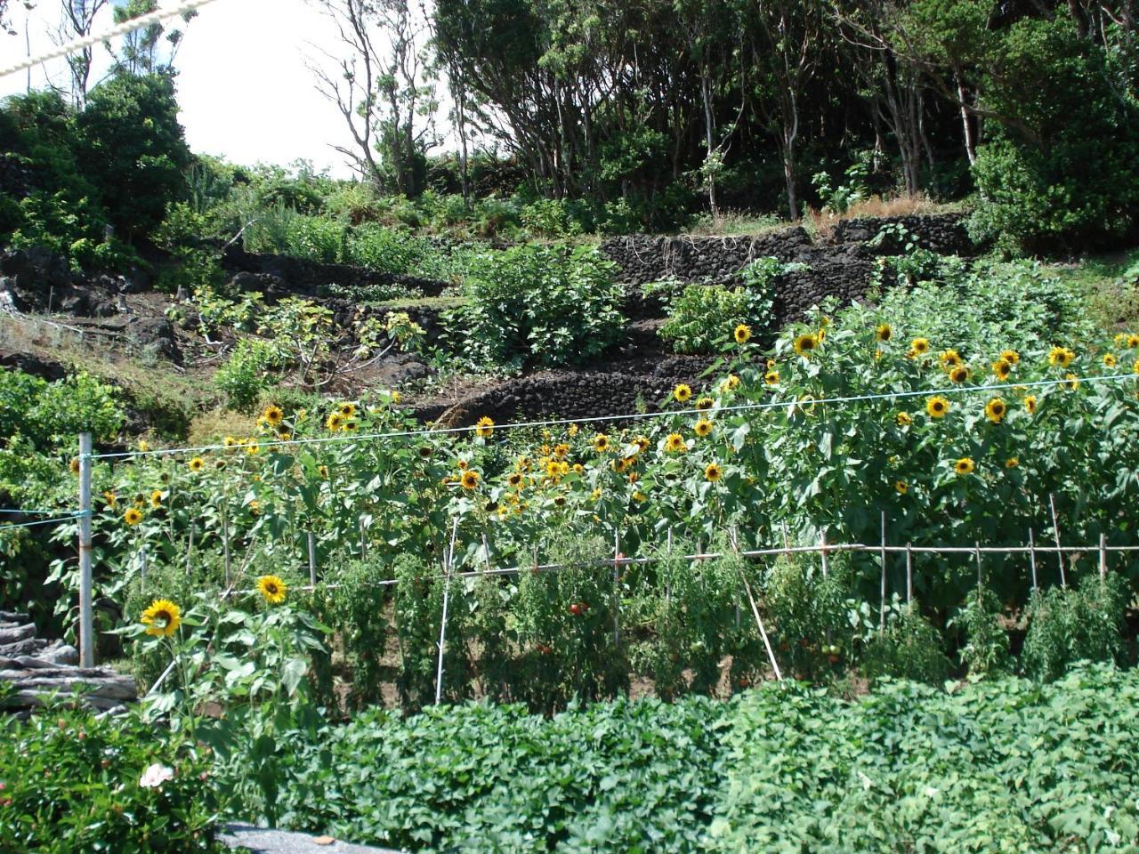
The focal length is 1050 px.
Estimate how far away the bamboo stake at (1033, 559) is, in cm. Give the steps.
Opposite edges: (1030, 527), (1035, 591)
Real span ≈ 26.7 cm
Span in pixels = √((1035 − 1030)² + (591 − 527)²) = 64 px
Distance = focal length × real span ÷ span in pixels = 1050 × 26.7 ÷ 64 = 438.0 cm
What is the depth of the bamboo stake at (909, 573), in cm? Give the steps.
Opposite edges: (908, 543), (909, 605)
Real span ≈ 25.9 cm
Span in pixels = √((909 − 908)² + (605 − 543)²) = 62 px
Distance = focal length × real span ÷ span in pixels = 1050 × 25.9 ÷ 62 = 438.6 cm
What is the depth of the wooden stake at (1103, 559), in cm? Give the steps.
Opposite edges: (1101, 533), (1103, 578)
Real span ≈ 18.9 cm
Span in pixels = √((1103 − 1101)² + (578 − 533)²) = 45 px
Distance = focal length × real span ÷ span in pixels = 1050 × 18.9 ÷ 45 = 441.0 cm
